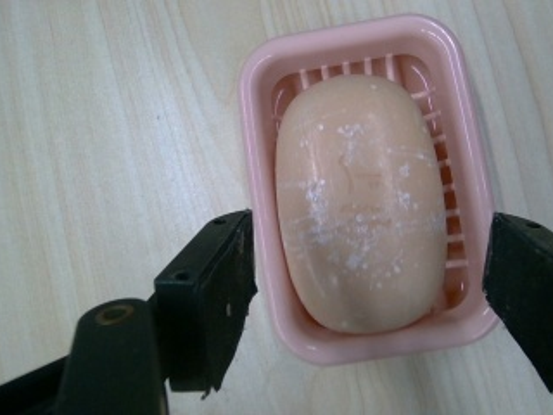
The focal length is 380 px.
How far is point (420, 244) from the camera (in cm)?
11.9
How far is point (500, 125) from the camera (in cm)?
16.3
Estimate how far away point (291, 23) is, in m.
0.17
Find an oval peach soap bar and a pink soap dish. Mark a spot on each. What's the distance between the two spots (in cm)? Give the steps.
Oval peach soap bar: pixel (356, 170), depth ≈ 12.1 cm
Pink soap dish: pixel (401, 47), depth ≈ 13.6 cm
Offset across the image ≈ 4.9 cm
Depth offset = 13.6 - 12.1 = 1.5 cm
Total distance = sqrt(offset across the image^2 + depth offset^2) = sqrt(4.9^2 + 1.5^2) = 5.1 cm
